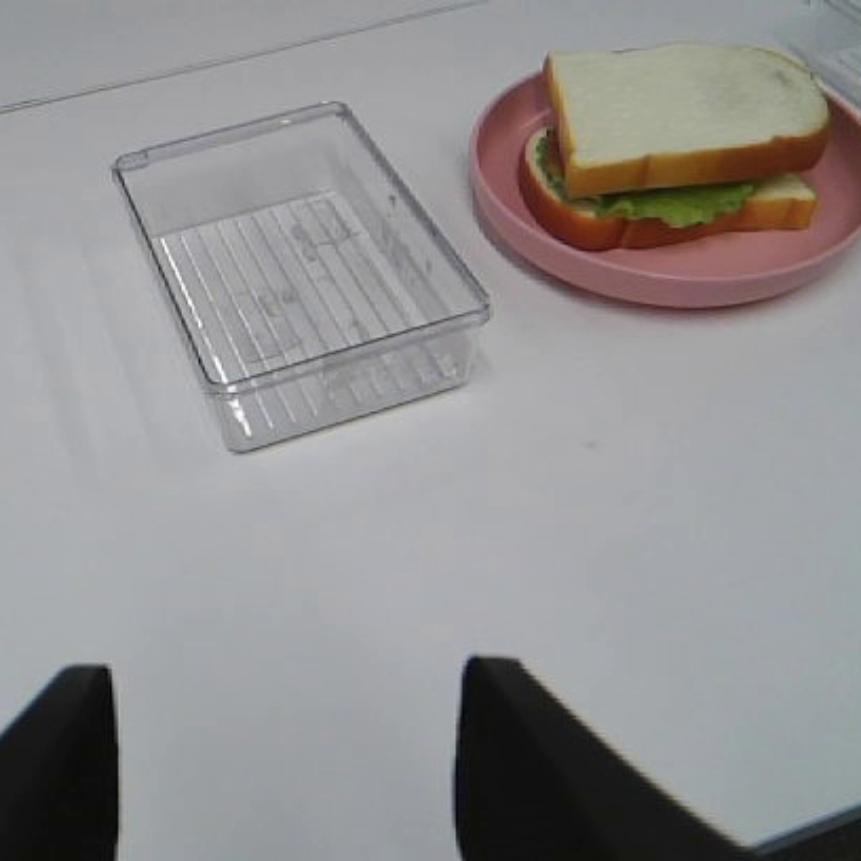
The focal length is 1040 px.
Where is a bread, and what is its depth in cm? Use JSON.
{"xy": [676, 115], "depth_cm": 52.6}
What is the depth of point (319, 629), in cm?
41.3
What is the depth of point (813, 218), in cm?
54.4
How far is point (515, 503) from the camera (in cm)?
44.9
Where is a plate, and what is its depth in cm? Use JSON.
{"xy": [733, 269], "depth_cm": 52.8}
